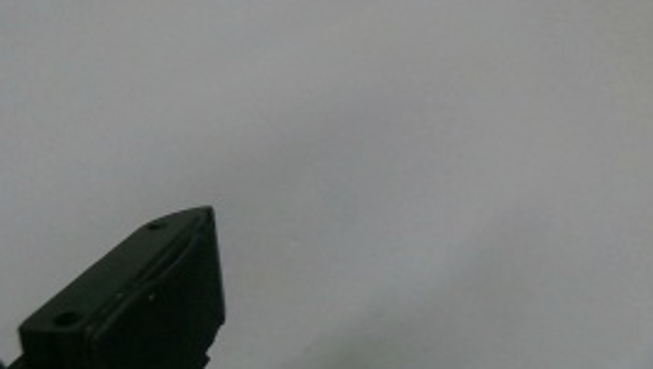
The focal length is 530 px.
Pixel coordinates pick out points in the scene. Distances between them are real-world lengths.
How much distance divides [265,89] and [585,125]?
115 mm

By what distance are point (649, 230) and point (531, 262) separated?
4.0 centimetres

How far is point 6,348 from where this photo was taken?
0.143 m

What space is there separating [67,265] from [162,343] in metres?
0.094

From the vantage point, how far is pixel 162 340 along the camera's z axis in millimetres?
77

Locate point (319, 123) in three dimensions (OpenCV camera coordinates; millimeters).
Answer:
(-2, -21, 184)

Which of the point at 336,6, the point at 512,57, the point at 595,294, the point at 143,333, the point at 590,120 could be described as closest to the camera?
the point at 143,333

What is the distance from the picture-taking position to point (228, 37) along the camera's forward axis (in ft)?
0.699

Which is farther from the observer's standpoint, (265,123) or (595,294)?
(265,123)

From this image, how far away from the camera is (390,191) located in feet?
0.541

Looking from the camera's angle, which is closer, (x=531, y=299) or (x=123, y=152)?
(x=531, y=299)

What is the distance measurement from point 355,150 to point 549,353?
0.086 meters

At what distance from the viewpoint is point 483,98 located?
7.36 inches

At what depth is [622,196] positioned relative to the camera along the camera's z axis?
15.8cm

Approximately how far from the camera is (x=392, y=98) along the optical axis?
0.189 metres

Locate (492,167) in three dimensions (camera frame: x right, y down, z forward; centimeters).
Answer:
(5.5, -0.6, 16.8)

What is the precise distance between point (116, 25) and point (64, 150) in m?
0.064

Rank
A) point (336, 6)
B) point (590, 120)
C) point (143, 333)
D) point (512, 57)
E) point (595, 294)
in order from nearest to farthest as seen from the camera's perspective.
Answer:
1. point (143, 333)
2. point (595, 294)
3. point (590, 120)
4. point (512, 57)
5. point (336, 6)

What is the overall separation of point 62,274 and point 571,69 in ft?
0.604

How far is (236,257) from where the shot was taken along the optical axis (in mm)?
155

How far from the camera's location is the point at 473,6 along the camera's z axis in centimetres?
22.0

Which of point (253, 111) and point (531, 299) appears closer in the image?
point (531, 299)

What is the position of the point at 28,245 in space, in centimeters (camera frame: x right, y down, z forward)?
(-8.4, 1.8, 16.1)
